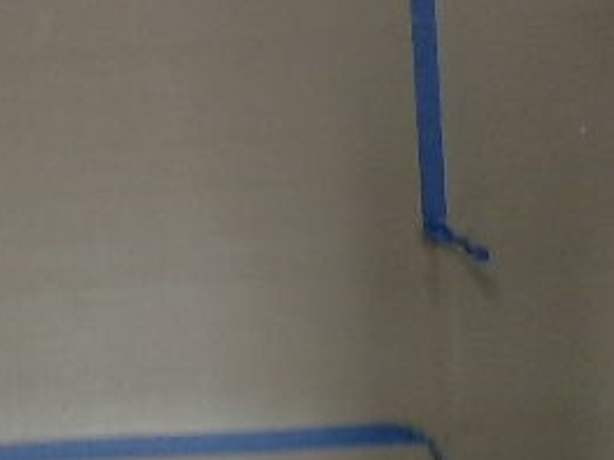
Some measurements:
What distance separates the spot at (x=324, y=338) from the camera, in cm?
45.2

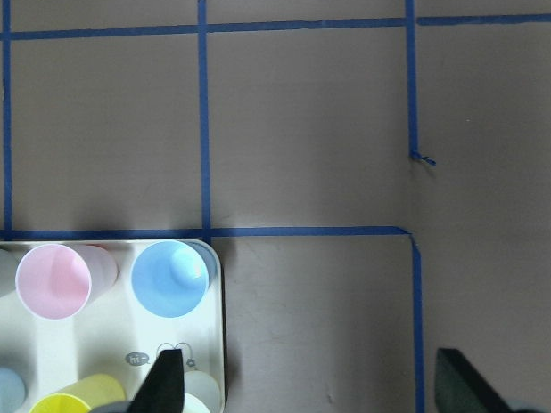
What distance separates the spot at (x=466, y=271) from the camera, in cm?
46.2

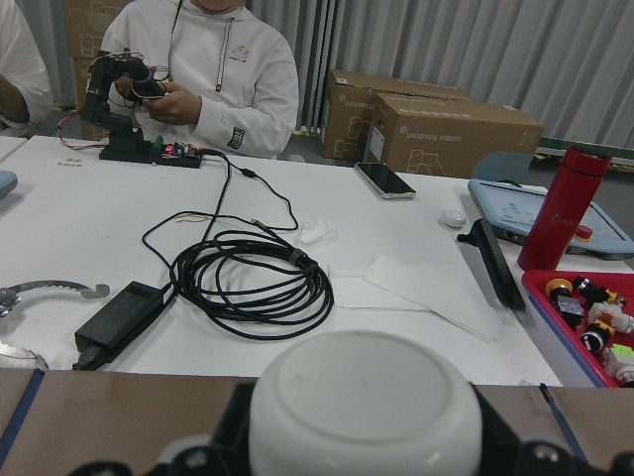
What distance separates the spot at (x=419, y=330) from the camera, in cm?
63.8

